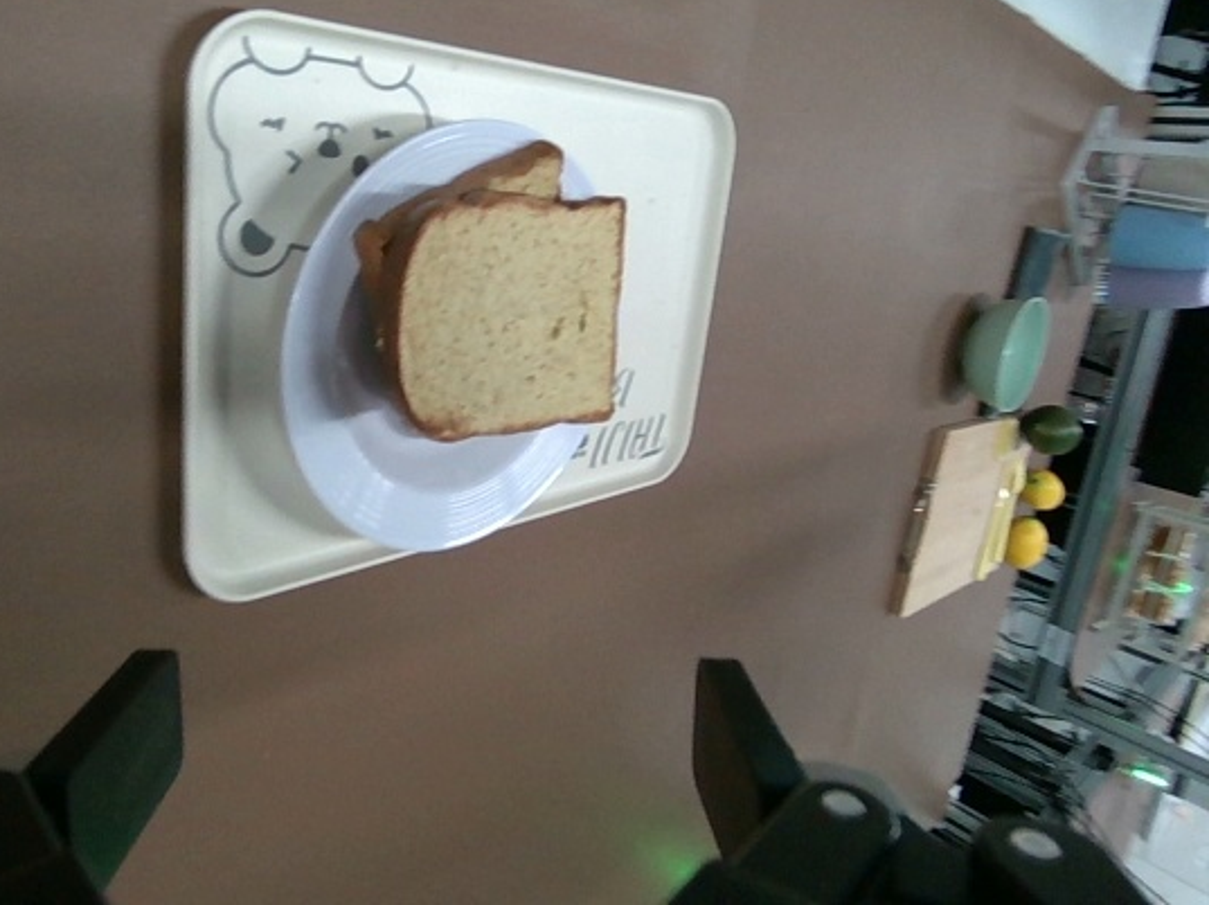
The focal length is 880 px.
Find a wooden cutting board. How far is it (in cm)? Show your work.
Pixel: (975, 460)
Edges: (940, 597), (986, 421)
Apparent size = sqrt((986 - 940)**2 + (597 - 421)**2) = 182 px
Real size ~ 23.3 cm
Distance = focal length * real size / apparent size = 880 * 23.3 / 182 = 112.7 cm
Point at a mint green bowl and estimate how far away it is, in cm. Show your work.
Pixel: (1000, 359)
Edges: (986, 401), (1020, 301)
Apparent size = sqrt((1020 - 986)**2 + (401 - 301)**2) = 106 px
Real size ~ 11.7 cm
Distance = focal length * real size / apparent size = 880 * 11.7 / 106 = 97.1 cm
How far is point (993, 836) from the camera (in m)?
0.099
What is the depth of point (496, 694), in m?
0.576
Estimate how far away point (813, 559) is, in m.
0.859
